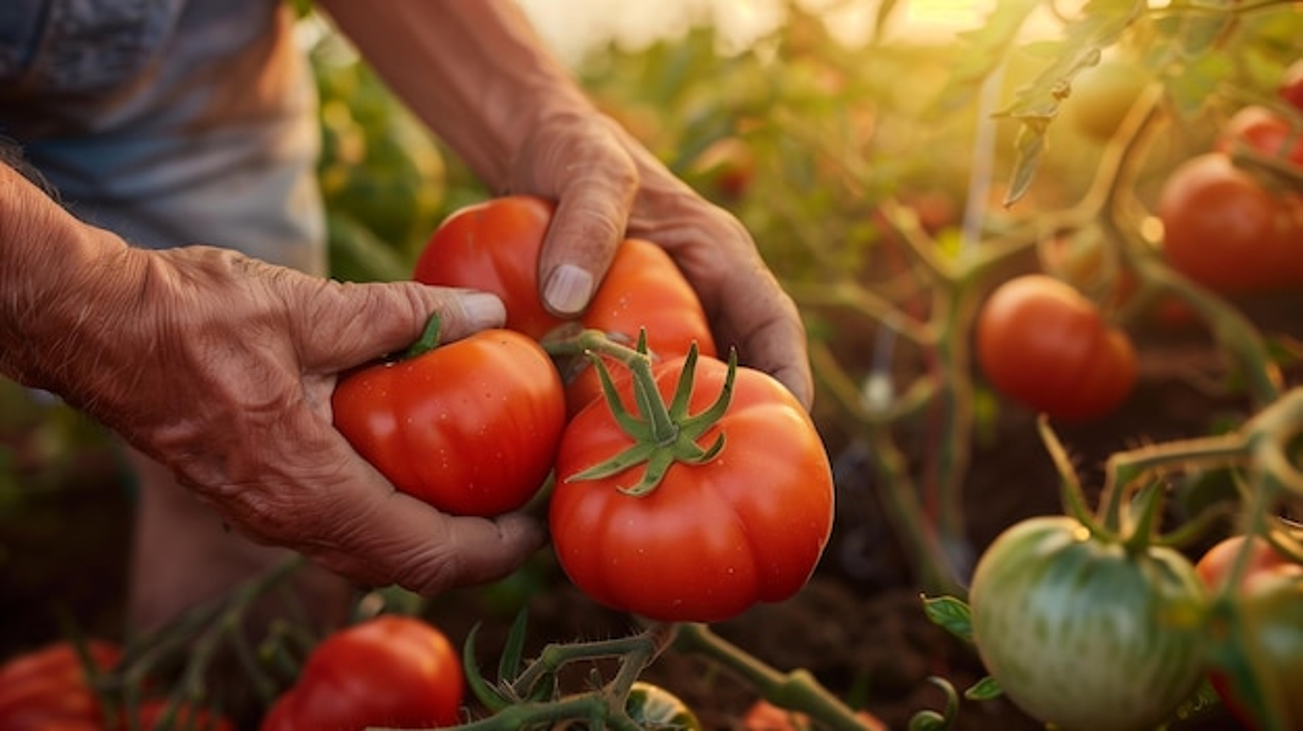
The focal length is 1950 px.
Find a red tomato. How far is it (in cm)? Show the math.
Location: (515, 280)
Endpoints: (431, 236), (712, 338)
Span in the image = sqrt((712 - 431)^2 + (338 - 236)^2) = 299 px
Physical span: about 9.5 cm
Depth = focal length * physical span / span in the image = 1950 * 9.5 / 299 = 62.0 cm
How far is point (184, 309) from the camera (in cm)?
57.2
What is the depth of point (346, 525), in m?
0.59
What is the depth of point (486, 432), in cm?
56.5
